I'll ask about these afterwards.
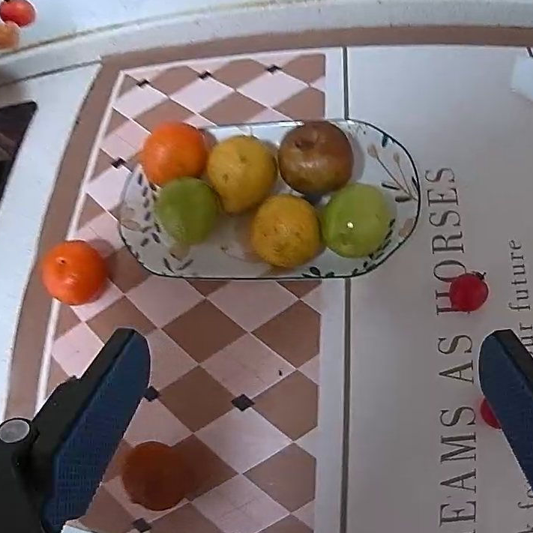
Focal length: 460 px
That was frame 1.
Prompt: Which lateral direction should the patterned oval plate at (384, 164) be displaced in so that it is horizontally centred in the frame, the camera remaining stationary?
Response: left

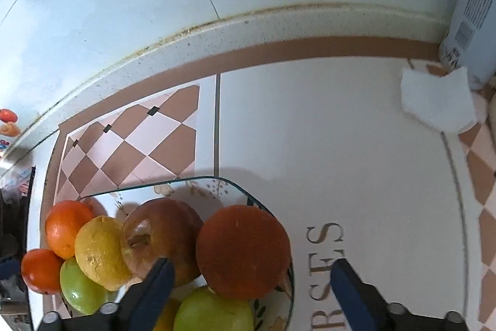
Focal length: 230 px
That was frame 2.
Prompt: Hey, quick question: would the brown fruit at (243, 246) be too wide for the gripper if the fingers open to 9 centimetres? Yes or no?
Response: no

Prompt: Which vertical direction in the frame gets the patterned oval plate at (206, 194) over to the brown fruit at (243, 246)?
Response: down

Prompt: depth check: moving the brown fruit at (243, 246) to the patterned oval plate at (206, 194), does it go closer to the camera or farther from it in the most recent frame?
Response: farther

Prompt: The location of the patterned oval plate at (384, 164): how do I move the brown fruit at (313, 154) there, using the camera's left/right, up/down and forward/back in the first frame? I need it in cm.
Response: right by 6.5; down by 0.3; forward by 4.5

